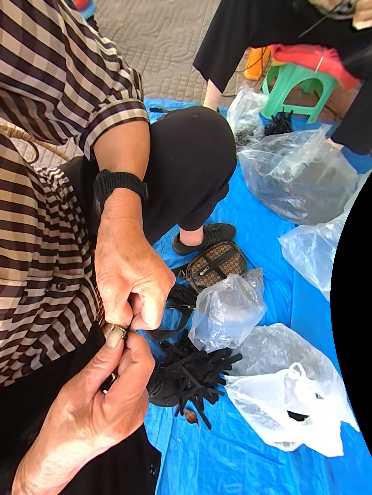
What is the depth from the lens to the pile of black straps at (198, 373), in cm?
54.2
